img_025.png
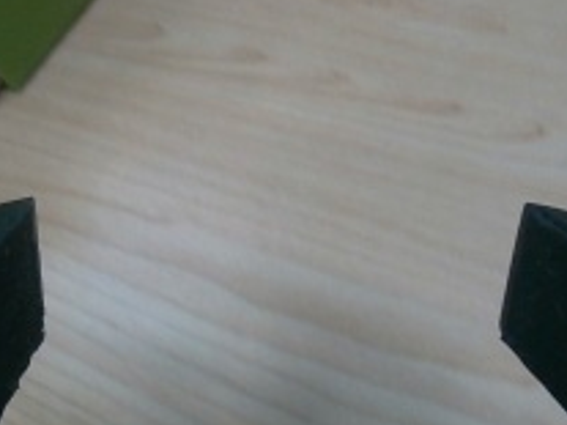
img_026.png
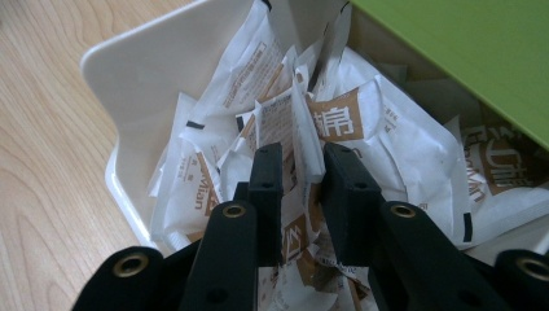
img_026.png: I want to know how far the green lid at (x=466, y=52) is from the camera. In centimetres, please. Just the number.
9.1
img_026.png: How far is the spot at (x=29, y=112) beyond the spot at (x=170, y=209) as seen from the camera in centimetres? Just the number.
7.7
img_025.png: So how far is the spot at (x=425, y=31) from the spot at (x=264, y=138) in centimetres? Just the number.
10.0
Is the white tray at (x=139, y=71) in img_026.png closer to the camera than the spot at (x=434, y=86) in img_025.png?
Yes
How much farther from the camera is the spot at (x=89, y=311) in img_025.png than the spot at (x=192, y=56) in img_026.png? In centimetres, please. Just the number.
6.6
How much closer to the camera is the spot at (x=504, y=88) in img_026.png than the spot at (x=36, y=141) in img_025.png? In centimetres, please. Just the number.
14.2
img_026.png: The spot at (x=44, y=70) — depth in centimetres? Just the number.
22.7
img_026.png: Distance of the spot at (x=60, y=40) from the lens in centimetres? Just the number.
24.4
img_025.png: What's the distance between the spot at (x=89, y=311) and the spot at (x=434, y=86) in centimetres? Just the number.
16.8
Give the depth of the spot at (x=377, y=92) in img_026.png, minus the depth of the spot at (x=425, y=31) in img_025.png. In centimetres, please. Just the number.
-19.7
